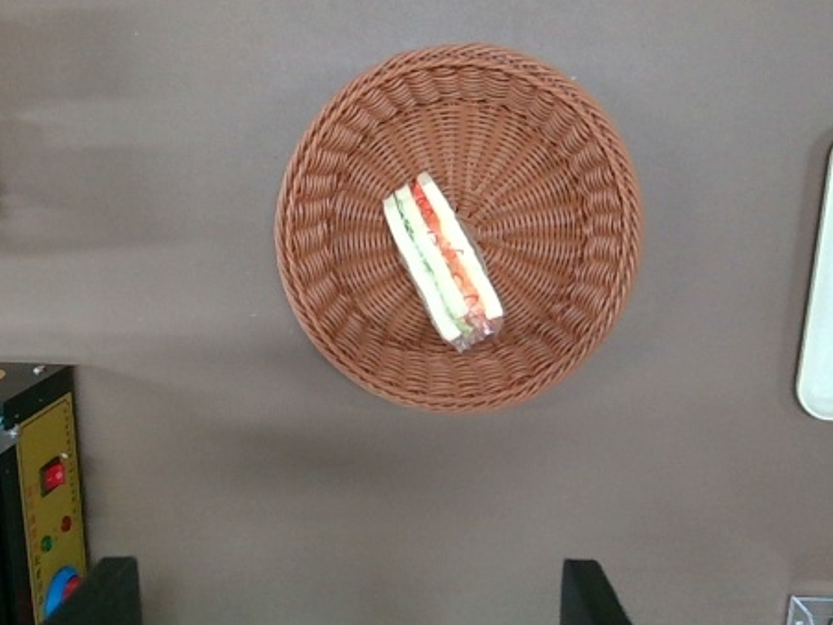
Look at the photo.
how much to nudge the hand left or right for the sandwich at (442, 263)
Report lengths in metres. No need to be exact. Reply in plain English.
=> Taken left-right from the claw, the sandwich at (442, 263) is located 0.04 m to the right.
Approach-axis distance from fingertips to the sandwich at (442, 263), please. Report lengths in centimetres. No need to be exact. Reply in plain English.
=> The approach-axis offset between the TCP and the sandwich at (442, 263) is 39 cm.
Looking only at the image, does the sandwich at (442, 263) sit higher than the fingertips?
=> Yes.
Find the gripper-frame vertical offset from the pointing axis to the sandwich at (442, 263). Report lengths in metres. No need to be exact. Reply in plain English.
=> The up/down move of the end effector in its own frame that lines it up with the sandwich at (442, 263) is 0.05 m up.
